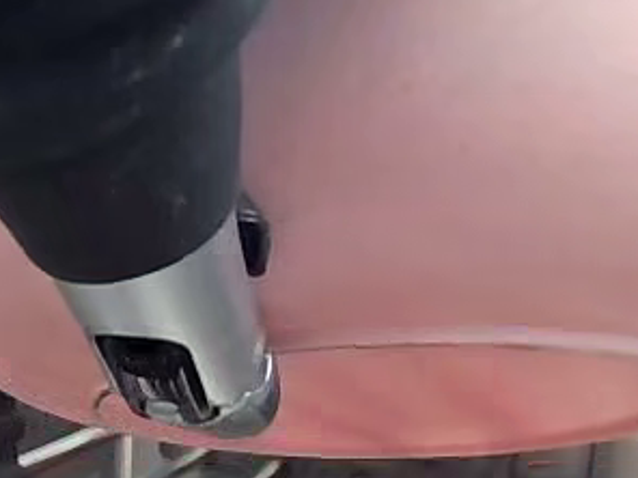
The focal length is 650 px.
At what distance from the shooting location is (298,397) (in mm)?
154

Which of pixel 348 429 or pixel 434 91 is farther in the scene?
pixel 348 429

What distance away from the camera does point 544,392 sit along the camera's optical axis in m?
0.141

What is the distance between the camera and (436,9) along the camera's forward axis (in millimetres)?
82

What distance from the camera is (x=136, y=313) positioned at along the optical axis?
75 mm

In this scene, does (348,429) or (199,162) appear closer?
(199,162)

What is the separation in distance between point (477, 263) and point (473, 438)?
3.31 inches

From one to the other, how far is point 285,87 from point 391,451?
0.125 meters

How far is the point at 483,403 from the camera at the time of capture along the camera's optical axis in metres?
0.148

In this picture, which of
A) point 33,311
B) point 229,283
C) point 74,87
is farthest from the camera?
point 33,311

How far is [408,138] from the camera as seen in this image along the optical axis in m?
0.088

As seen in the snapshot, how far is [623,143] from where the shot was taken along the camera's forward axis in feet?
0.295

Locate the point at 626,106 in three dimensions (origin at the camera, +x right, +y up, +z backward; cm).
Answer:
(3.4, 1.5, -8.7)

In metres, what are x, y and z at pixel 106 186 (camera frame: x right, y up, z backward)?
(-0.020, 0.005, -0.060)

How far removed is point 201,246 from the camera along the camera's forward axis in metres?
0.071

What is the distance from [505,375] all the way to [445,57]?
0.249 ft

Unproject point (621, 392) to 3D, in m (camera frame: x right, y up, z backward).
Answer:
(0.055, -0.029, -0.135)

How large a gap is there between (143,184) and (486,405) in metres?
0.110

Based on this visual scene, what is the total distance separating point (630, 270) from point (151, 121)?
73 mm

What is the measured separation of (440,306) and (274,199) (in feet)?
0.096

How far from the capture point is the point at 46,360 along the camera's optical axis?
0.473ft

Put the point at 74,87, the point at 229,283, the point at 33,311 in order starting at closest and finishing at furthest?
the point at 74,87, the point at 229,283, the point at 33,311

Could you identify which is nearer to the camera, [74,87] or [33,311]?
[74,87]
